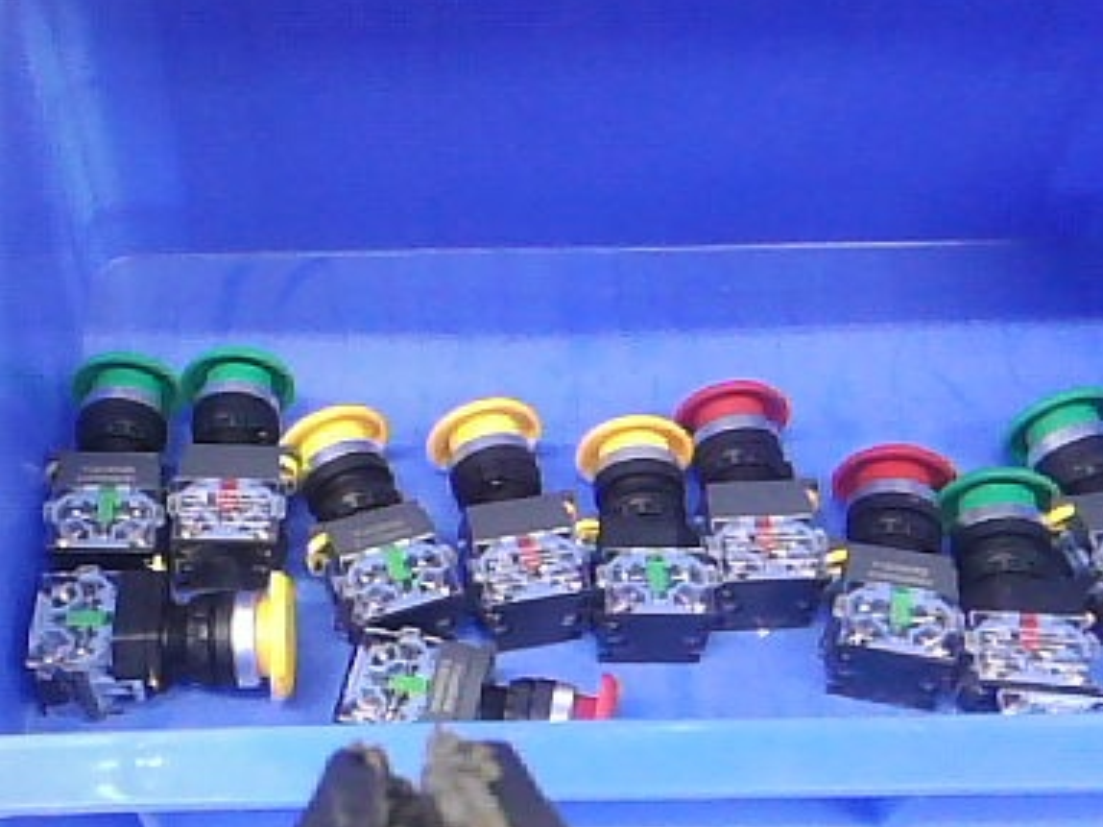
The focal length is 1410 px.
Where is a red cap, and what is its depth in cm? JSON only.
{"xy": [735, 396], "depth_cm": 46.7}
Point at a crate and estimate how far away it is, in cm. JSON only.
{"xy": [925, 162], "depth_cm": 52.5}
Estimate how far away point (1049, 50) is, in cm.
48.8
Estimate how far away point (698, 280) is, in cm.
54.3
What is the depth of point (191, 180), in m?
0.518
